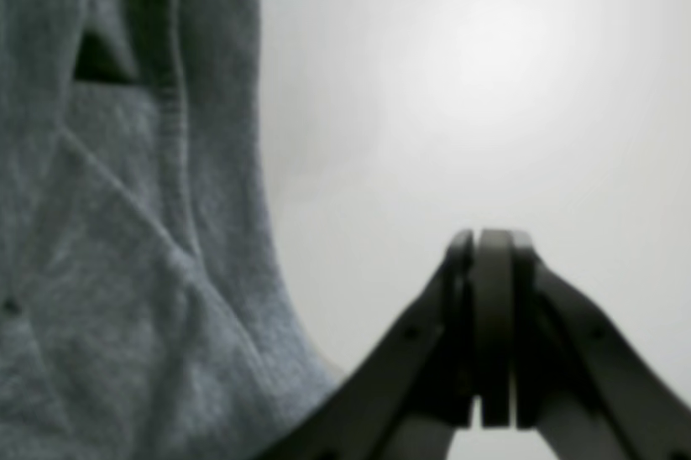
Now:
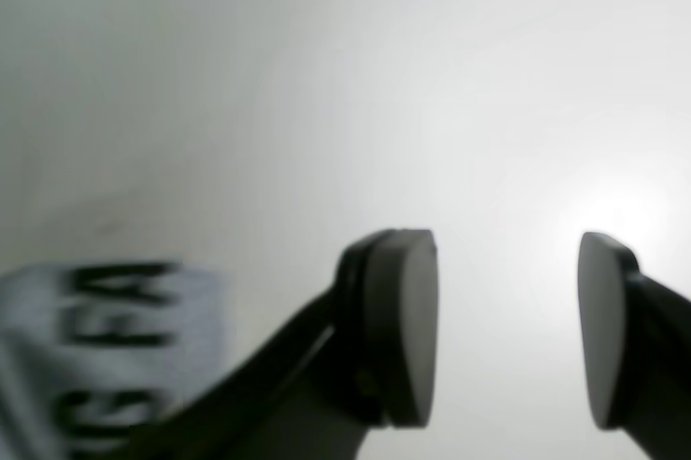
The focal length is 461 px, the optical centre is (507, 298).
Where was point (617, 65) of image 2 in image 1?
out of view
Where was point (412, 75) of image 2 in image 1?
out of view
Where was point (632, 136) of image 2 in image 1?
out of view
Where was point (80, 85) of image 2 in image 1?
out of view
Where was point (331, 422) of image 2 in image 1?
on the gripper
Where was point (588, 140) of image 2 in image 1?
out of view
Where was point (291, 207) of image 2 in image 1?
out of view
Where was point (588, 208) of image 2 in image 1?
out of view
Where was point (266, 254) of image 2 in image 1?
out of view
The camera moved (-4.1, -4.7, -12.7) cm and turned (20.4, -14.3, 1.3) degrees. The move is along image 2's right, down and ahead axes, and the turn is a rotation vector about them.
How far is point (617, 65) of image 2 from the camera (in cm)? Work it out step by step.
Same point in image 1: out of view, so can't triangulate
Depth ~ 39.4 cm
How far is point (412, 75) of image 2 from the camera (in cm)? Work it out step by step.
Same point in image 1: out of view, so can't triangulate
Depth ~ 32.4 cm
